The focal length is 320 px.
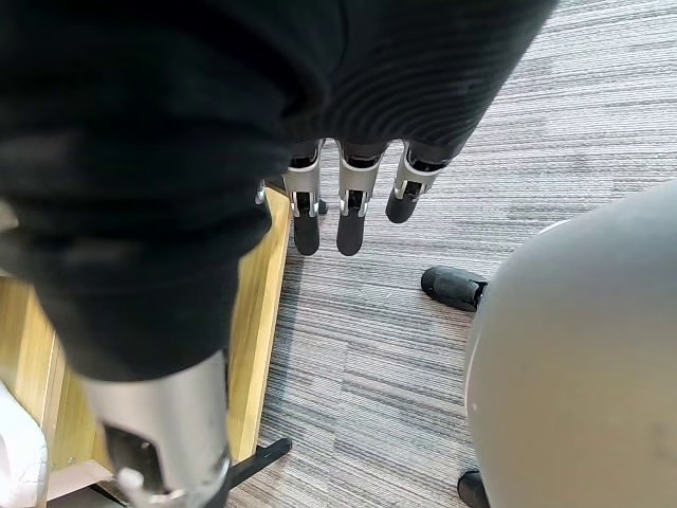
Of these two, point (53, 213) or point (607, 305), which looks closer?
point (53, 213)

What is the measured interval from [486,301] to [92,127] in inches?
4.92

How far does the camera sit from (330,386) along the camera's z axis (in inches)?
25.81

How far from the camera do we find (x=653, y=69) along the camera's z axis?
454 mm

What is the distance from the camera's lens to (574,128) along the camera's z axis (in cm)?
49.4

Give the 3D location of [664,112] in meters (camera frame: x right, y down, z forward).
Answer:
(0.477, -0.215, 0.444)

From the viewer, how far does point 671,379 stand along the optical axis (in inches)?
3.26

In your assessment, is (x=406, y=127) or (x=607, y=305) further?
(x=607, y=305)

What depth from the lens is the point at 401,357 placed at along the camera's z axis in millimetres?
591

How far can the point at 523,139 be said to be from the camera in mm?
527

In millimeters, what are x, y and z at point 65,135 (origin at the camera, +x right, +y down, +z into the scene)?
(-30, -14, 36)

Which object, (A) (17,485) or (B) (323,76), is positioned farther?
(A) (17,485)

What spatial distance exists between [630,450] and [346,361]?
1.896 ft

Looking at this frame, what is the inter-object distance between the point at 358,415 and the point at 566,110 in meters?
0.632

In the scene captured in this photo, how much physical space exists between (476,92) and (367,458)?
0.672 m

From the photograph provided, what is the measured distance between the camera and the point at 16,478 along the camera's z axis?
291 mm

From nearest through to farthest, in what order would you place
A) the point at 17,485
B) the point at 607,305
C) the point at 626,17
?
the point at 607,305 → the point at 17,485 → the point at 626,17

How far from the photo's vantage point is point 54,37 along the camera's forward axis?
31 mm

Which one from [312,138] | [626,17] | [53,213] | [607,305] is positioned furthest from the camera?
[626,17]

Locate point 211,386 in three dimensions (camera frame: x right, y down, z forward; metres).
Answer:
(-0.023, 0.023, 0.061)

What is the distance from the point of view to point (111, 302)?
0.046m

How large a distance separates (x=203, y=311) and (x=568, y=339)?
4.10 inches

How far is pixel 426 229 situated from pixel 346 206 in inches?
18.57
